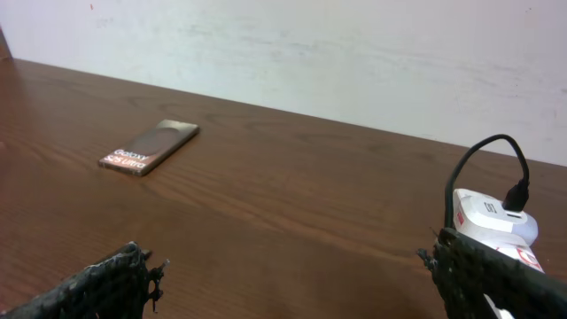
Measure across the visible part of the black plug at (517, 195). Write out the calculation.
Actual size ≈ 3.4 cm
Edges: (511, 210), (524, 180)
Size in the image = √((524 - 511)² + (210 - 180)²) = 33 px
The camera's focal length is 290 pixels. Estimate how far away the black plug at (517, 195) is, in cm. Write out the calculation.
Depth = focal length · actual size / size in the image = 290 · 3.4 / 33 = 29.9 cm
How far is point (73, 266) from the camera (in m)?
0.27
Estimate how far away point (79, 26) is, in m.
0.71
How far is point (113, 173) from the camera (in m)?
0.40
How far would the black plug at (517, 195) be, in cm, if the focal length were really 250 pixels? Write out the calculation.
Depth = focal length · actual size / size in the image = 250 · 3.4 / 33 = 25.8 cm
